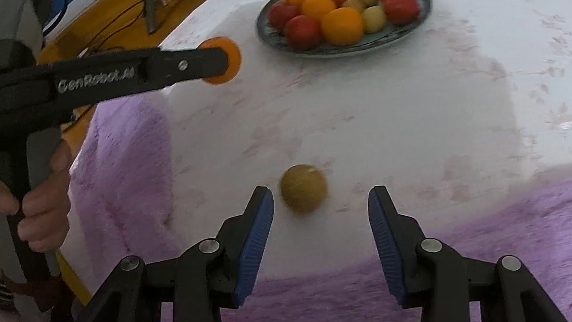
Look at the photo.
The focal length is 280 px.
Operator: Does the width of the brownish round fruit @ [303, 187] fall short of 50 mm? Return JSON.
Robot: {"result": true}
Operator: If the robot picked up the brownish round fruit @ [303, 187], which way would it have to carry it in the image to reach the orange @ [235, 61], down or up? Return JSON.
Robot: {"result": "up"}
